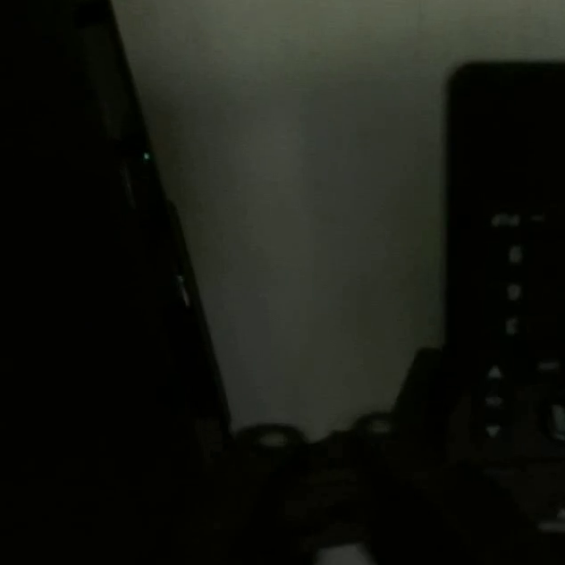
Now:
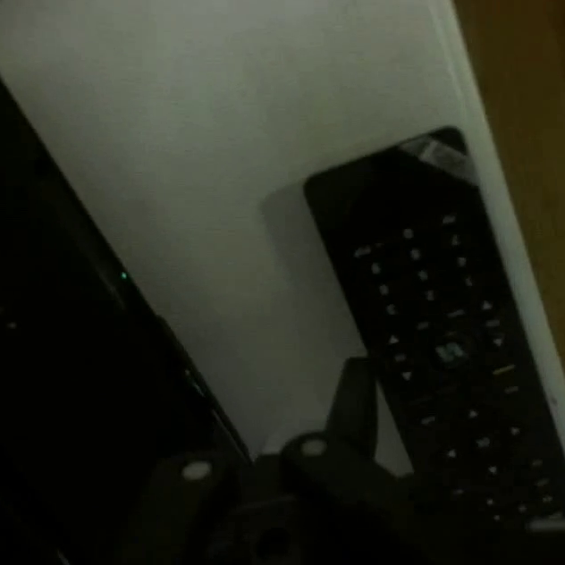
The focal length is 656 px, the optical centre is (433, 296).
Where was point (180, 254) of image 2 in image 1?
[241, 123]
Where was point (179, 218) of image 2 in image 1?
[256, 72]
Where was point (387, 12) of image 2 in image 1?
out of view
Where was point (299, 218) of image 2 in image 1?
[421, 129]
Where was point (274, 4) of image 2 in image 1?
out of view
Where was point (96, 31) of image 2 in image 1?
out of view
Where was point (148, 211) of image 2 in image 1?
[217, 47]
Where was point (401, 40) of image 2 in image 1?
out of view
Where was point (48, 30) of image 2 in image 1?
out of view
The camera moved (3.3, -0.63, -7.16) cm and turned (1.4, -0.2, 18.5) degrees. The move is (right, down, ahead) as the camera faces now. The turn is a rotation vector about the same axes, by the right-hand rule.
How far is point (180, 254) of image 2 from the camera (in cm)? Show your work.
Match in image 1: (241, 123)
Lens distortion: small
Corrected for the turn = (241, 123) rotated by (-1.4, 0.2, -18.5) degrees = (202, 209)
Disparity in y = 209 - 254 = -45 px
Pixels from centre = 209 - 296 = -87 px
Depth = (focal length * move down - pixels from centre * move ahead) / disparity = (656 * (-0.63) - (-87) * (-7.16)) / (-45) = (-413.28 - 622.92) / (-45) = -1036.2 / (-45) = 23.0 cm
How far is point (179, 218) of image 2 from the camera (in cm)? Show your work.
Match in image 1: (256, 72)
Lens distortion: small
Corrected for the turn = (256, 72) rotated by (-1.4, 0.2, -18.5) degrees = (201, 156)
Disparity in y = 156 - 218 = -62 px
Pixels from centre = 156 - 296 = -140 px
Depth = (focal length * move down - pixels from centre * move ahead) / disparity = (656 * (-0.63) - (-140) * (-7.16)) / (-62) = (-413.28 - 1002.4) / (-62) = -1415.68 / (-62) = 22.8 cm
